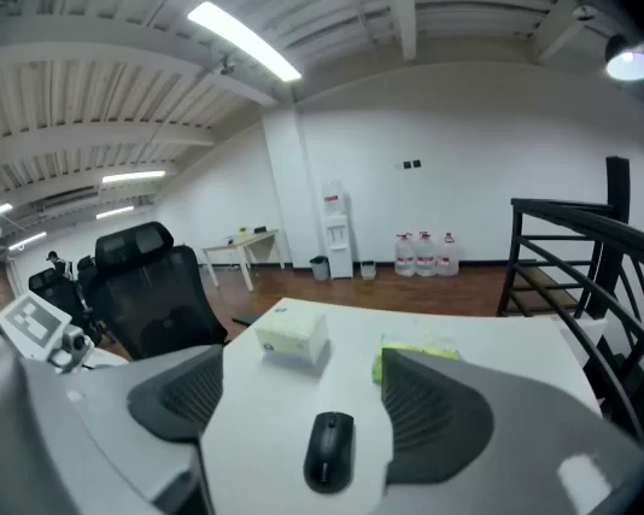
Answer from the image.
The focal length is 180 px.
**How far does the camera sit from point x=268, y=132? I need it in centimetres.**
211.7 cm.

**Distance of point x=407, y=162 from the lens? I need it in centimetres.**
184.8 cm.

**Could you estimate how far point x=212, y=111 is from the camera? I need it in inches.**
81.2 in.

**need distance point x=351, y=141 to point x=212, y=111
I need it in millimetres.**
2172 mm.

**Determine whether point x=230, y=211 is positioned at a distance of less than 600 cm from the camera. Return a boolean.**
True

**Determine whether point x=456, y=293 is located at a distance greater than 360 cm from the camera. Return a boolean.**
False

